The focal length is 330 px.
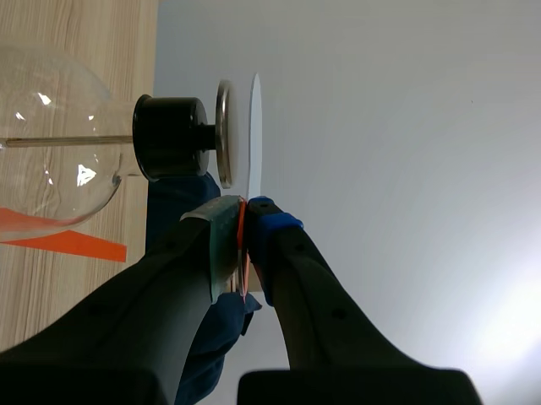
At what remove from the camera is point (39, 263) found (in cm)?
23.5

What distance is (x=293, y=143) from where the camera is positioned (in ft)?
2.816

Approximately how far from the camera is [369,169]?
0.907 metres

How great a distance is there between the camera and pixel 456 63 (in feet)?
2.567

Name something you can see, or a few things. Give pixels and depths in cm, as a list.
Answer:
- metal cap (224, 136): 13.1 cm

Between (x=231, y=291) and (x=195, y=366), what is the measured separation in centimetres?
12.4

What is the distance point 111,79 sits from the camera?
36.5 centimetres

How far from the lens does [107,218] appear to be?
344mm

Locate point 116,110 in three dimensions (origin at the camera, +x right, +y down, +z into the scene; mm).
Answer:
(-68, -39, 139)

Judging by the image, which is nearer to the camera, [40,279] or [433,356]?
[40,279]

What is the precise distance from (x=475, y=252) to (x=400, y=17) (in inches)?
30.45

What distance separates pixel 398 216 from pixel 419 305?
42.2 cm

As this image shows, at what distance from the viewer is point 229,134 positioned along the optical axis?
136 mm

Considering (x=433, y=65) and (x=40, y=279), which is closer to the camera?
(x=40, y=279)

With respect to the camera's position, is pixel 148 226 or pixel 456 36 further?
pixel 456 36

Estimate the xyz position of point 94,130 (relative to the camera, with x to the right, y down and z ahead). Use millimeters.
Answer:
(-77, -30, 138)

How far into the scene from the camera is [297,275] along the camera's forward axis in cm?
7.8

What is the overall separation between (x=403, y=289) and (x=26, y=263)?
1.147 m
